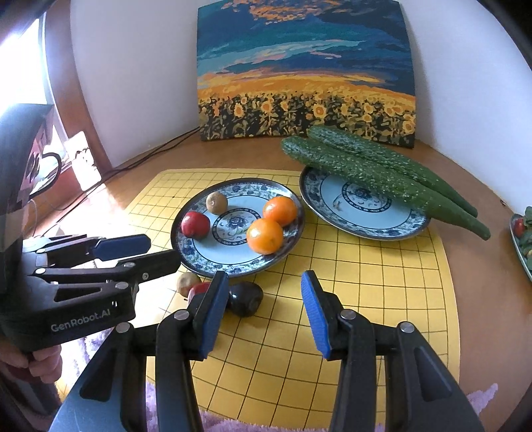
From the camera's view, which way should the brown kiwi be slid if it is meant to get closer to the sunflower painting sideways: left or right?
right

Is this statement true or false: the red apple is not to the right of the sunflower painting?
true

